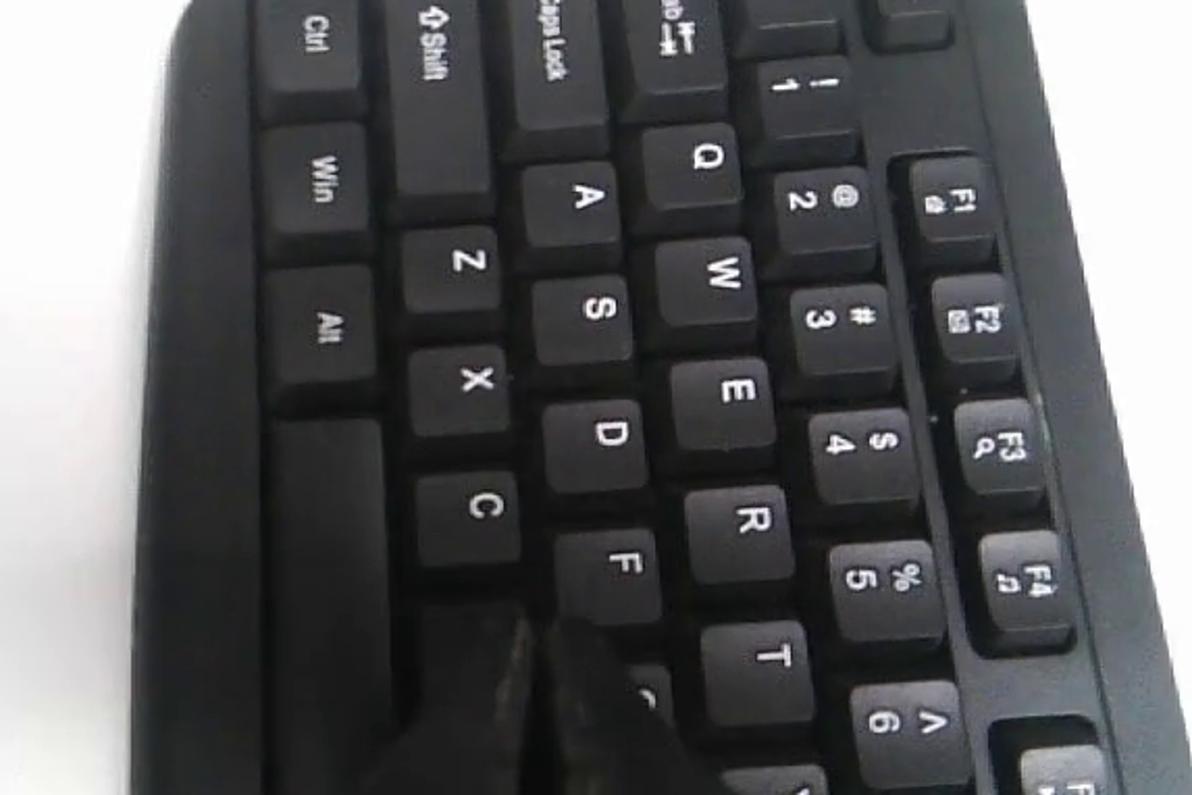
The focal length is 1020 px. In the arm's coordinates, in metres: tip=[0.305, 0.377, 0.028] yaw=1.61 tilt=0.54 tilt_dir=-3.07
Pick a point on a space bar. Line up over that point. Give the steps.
Space bar: at (329, 646)
Spot straight below the gripper: (535, 732)
Offset right in the picture ≈ -0.029 m
Offset up in the picture ≈ 0.011 m
Picture right, in the arm's axes = (cos(yaw), sin(yaw)) = (cos(1.61), sin(1.61)) = (-0.039, 0.999)
Picture up, in the arm's axes = (-sin(yaw), cos(yaw)) = (-0.999, -0.039)
Move = offset right * picture right + offset up * picture up = -0.029 * (-0.039, 0.999) + 0.011 * (-0.999, -0.039) = (-0.010, -0.029) m
Target = tip + move = (0.305, 0.377) + (-0.010, -0.029) = (0.295, 0.348) m
Distance to move = sqrt((-0.010)^2 + (-0.029)^2) = 0.031 m
Lined up before moving (within 0.02 m)? 0.031 >= 0.02, so no
